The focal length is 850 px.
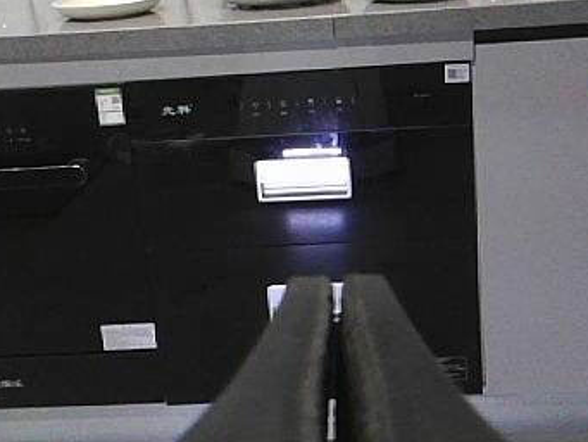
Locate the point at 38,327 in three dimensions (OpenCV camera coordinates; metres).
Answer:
(-0.464, 0.191, 1.633)

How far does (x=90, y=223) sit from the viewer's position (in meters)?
1.541

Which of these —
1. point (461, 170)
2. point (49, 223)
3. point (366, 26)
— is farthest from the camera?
point (49, 223)

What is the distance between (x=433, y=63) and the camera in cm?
136.9

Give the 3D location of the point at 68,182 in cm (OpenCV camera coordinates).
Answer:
(-38.6, -6.8, 149.8)

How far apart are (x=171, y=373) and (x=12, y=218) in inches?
15.93

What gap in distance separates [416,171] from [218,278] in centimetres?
40.6

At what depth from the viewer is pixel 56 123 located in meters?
1.477

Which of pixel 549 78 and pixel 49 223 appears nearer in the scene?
pixel 549 78

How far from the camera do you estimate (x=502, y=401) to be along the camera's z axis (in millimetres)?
1604

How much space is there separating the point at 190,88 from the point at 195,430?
1378 millimetres

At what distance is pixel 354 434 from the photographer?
96 millimetres

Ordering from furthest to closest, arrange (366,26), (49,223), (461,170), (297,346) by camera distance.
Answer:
(49,223)
(461,170)
(366,26)
(297,346)

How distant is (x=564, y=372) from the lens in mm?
1566

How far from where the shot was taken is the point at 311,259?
1530 millimetres

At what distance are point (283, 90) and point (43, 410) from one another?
782 mm

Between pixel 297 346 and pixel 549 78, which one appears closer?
pixel 297 346

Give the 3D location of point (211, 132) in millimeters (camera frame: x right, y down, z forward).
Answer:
(-140, -150, 1455)

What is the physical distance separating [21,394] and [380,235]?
748 mm

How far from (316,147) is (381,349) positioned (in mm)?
1358

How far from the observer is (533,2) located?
1309 mm

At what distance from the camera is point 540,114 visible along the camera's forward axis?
138.0 cm

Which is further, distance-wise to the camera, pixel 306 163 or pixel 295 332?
pixel 306 163
